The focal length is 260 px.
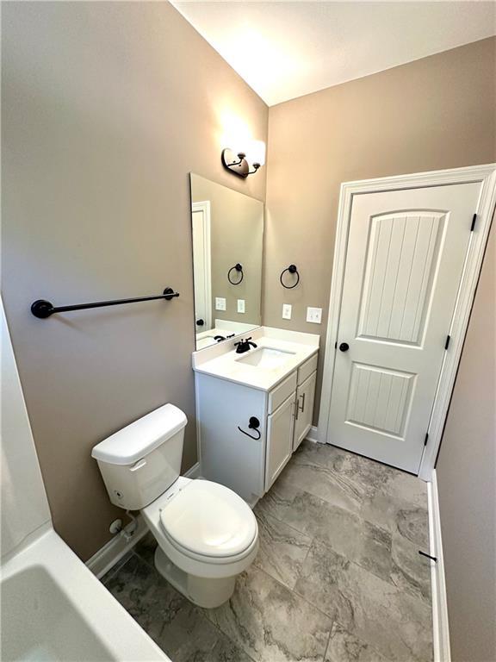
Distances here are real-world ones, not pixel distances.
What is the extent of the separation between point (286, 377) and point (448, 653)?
124cm

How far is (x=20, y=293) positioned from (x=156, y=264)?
591 millimetres

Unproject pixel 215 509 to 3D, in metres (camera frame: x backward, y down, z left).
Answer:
(-1.20, 0.81, 0.15)

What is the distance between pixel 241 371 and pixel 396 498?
4.49 feet

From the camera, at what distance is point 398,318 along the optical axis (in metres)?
1.81

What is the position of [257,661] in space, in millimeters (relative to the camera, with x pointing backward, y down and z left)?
(-1037, 1294, -35)

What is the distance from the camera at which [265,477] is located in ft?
5.18

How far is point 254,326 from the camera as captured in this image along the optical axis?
2254mm

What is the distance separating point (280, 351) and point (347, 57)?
1848mm

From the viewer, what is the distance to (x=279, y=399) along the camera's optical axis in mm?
1565

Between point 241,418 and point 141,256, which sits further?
point 241,418

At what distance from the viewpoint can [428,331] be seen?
5.68 ft

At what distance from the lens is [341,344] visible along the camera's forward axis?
203cm

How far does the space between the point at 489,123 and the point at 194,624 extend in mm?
2820

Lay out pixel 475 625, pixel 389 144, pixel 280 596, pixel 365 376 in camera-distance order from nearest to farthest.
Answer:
pixel 475 625
pixel 280 596
pixel 389 144
pixel 365 376

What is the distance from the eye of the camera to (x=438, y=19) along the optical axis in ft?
4.19

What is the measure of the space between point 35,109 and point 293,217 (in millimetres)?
1583

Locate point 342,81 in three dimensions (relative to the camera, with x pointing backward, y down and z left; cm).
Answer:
(-170, -160, -61)

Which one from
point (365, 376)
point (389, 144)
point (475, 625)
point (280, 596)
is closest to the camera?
point (475, 625)

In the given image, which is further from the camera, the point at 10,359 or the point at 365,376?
the point at 365,376

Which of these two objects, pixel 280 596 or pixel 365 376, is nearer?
pixel 280 596

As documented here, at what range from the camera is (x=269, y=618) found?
3.84 feet

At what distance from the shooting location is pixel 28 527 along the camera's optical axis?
1.01 metres
